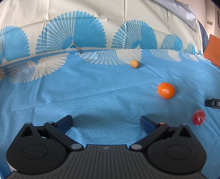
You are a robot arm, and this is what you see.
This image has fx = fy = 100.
**Grasp planning: width of the small tan fruit at (134, 63)?
A. 139 mm
B. 29 mm
C. 82 mm
D. 49 mm**
B. 29 mm

**The small tan fruit at (134, 63) is how far from the blue bedspread at (96, 93)?
A. 157 mm
B. 1367 mm
C. 665 mm
D. 323 mm**
A. 157 mm

**what is distance of the blue bedspread at (96, 93) to the camera
A. 196 mm
B. 427 mm**
A. 196 mm

